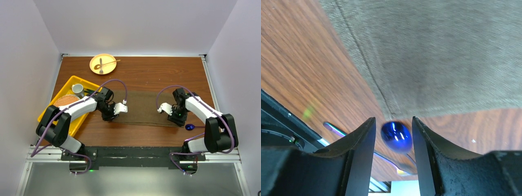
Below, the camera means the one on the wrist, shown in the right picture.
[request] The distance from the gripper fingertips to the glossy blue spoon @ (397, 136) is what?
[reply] 5.6 centimetres
